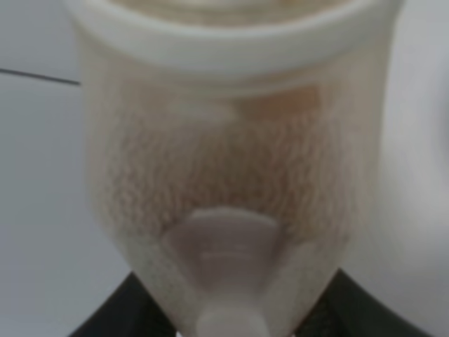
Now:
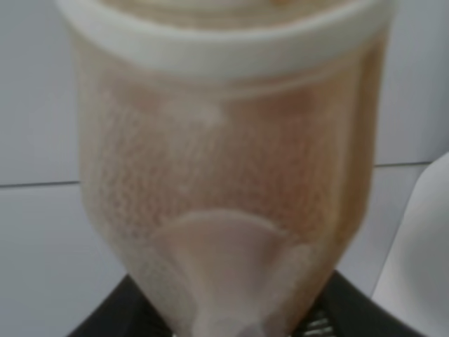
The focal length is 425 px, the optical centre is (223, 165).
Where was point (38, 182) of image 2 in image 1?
out of view
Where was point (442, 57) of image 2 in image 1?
out of view
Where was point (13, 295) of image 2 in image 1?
out of view
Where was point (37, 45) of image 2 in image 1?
out of view
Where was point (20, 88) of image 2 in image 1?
out of view
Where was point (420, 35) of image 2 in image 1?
out of view
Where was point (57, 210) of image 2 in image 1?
out of view
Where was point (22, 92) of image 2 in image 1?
out of view
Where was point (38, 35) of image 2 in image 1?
out of view
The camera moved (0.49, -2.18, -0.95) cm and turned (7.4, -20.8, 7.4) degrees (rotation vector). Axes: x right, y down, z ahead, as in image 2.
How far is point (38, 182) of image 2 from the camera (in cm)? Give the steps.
Match in image 1: out of view, so can't triangulate
Depth ≈ 25.8 cm
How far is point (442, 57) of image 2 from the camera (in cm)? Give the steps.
Match in image 1: out of view, so can't triangulate
Depth ≈ 25.1 cm
